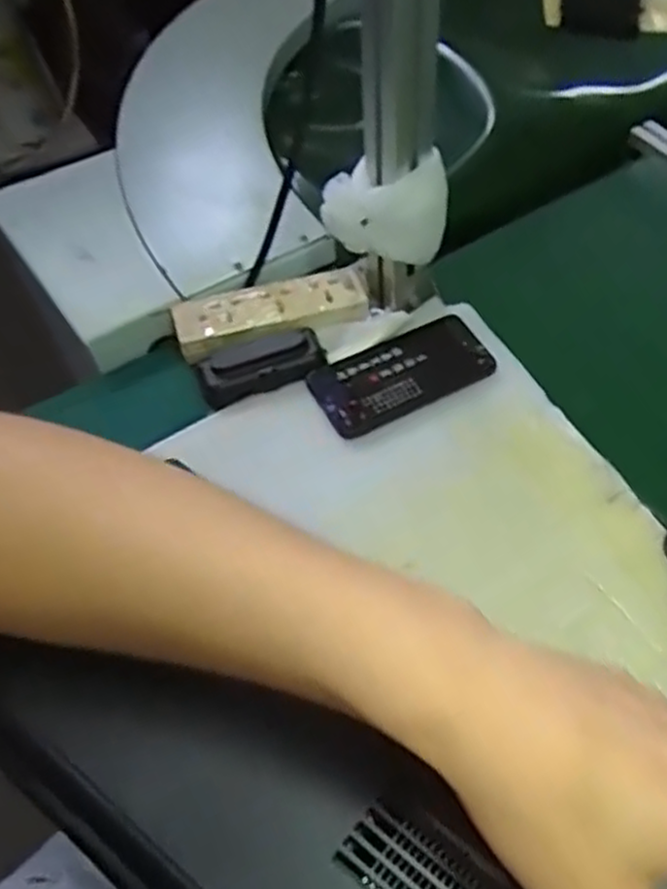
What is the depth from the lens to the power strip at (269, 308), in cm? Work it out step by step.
Edges: (176, 336), (366, 285)
Physical size across the view ≈ 17.7 cm
Apparent size = √((366 − 176)² + (336 − 285)²) = 197 px
Focal length ≈ 750 px
Depth = focal length × physical size / apparent size = 750 × 17.7 / 197 = 67.4 cm
